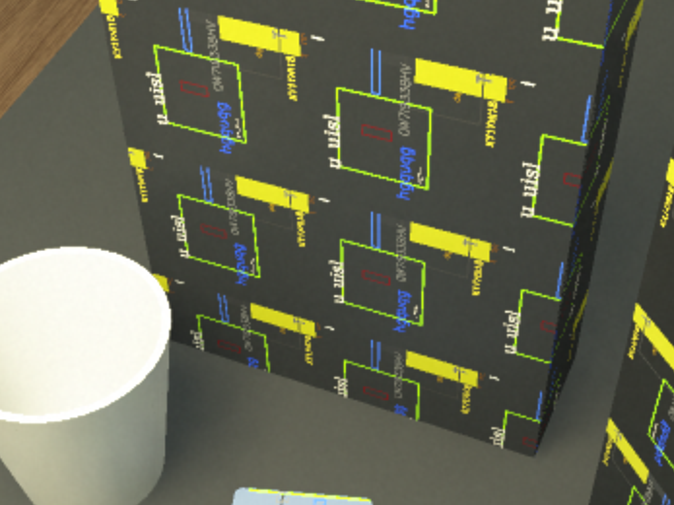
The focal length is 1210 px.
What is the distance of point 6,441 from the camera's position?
41.3cm

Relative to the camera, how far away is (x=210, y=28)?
0.40 meters

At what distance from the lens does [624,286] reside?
54.4 cm

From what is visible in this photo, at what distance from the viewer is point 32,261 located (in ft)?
1.48

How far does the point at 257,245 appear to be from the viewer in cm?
46.0

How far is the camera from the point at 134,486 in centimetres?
45.4

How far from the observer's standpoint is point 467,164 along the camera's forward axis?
0.39 metres

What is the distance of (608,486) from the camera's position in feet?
1.32

